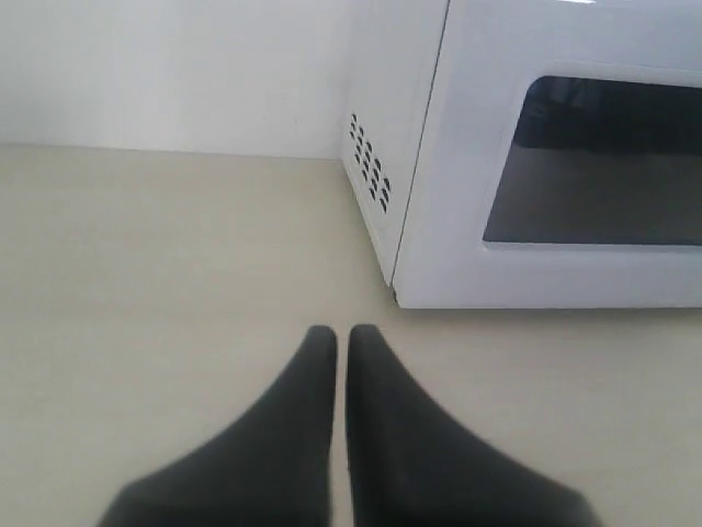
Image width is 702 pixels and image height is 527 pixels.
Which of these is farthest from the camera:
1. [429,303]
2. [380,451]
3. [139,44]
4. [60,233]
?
[139,44]

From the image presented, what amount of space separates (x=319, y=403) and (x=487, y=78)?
28.7 centimetres

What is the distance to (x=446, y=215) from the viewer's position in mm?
376

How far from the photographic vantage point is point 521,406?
14.43 inches

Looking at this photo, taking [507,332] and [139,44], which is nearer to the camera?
[507,332]

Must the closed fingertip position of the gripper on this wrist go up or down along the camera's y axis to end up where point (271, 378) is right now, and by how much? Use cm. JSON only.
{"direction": "down", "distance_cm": 6.2}

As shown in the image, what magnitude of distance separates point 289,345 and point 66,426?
0.15m

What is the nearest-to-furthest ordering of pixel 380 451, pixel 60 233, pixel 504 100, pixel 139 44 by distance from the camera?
pixel 380 451 → pixel 504 100 → pixel 60 233 → pixel 139 44

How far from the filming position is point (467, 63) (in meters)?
0.32

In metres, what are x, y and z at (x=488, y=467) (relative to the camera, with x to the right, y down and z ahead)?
(0.016, 0.026, 0.063)

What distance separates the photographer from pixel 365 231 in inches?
21.51

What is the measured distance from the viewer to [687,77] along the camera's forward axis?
33.8cm

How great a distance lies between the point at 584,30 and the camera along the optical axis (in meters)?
0.32

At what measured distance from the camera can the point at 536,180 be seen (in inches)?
14.63

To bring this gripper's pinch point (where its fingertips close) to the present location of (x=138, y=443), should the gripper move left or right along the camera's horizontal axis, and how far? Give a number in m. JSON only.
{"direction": "left", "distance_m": 0.122}

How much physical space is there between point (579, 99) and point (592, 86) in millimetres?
10

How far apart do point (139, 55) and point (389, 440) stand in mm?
589

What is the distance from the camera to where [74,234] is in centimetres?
49.1

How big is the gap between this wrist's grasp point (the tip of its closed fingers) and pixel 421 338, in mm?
303

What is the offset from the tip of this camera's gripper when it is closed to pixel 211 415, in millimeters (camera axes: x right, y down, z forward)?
(-86, 76, 214)

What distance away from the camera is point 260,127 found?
63.6 cm

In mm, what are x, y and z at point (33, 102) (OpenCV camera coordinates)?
(-337, -146, 584)

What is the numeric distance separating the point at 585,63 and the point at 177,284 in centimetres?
33.7

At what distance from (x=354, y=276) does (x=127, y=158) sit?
334 mm

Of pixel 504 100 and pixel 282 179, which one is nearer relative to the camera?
pixel 504 100

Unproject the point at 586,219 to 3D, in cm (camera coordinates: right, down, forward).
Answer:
(17.2, -1.5, 39.4)

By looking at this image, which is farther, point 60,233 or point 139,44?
point 139,44
